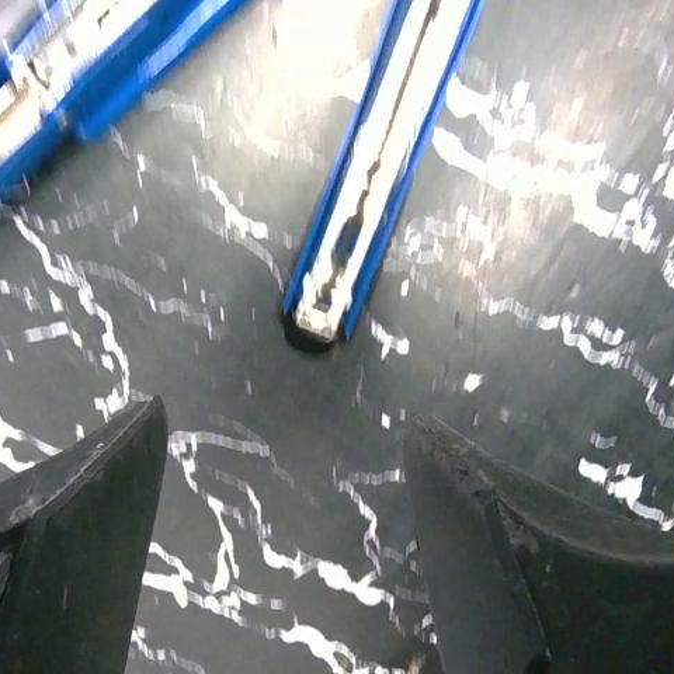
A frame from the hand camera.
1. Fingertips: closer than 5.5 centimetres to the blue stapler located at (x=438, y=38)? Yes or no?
no
